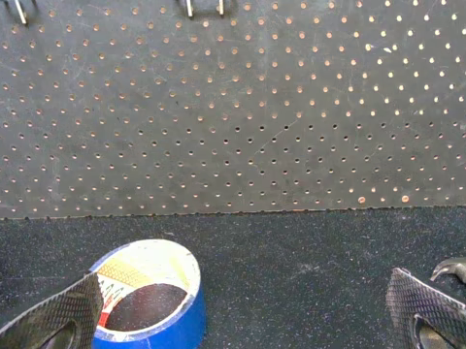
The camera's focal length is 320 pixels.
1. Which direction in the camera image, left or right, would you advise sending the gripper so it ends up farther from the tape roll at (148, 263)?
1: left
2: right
2
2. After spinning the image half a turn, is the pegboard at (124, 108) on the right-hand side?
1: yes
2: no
1
